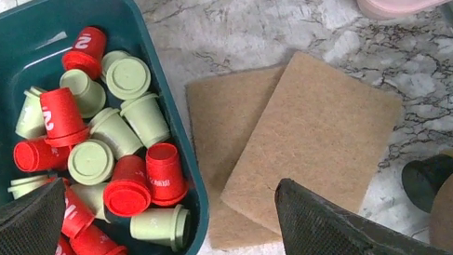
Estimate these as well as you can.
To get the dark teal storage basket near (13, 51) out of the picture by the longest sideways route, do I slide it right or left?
Right
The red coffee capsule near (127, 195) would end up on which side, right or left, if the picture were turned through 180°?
Right
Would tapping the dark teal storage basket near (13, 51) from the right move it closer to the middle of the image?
No
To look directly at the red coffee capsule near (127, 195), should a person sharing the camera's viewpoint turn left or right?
Left
